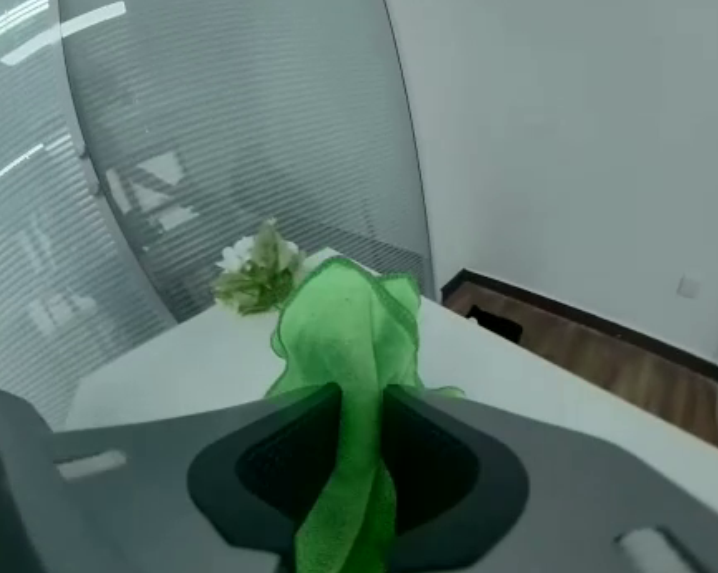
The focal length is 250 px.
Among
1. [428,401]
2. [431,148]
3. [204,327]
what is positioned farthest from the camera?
[431,148]

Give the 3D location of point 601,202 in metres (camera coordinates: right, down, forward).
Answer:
(0.870, -0.286, 0.648)

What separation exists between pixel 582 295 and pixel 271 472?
132.5cm

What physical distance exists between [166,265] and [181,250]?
60 millimetres

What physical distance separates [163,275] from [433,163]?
1095 mm

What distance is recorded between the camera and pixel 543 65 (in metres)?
0.527

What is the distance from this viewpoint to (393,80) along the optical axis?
765 millimetres

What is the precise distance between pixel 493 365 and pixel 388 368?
6.28 inches

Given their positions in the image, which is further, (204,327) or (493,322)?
(493,322)

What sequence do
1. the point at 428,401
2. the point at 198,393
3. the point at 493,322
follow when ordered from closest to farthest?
the point at 428,401 → the point at 198,393 → the point at 493,322

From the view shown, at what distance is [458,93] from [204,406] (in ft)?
4.004

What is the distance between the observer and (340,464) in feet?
0.348

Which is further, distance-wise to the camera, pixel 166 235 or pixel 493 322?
pixel 493 322

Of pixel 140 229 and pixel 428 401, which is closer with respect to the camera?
pixel 428 401

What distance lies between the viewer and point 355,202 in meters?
0.868

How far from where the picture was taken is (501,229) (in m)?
1.061

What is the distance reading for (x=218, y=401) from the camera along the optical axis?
0.261m

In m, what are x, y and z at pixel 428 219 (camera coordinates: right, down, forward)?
(0.324, -0.311, 1.112)

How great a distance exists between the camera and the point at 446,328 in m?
0.270

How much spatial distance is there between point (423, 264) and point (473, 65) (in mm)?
889

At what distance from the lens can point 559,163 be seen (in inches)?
27.29

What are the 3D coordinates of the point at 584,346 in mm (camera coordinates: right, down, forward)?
(1024, 298, 898)

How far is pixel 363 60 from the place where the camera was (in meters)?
0.678
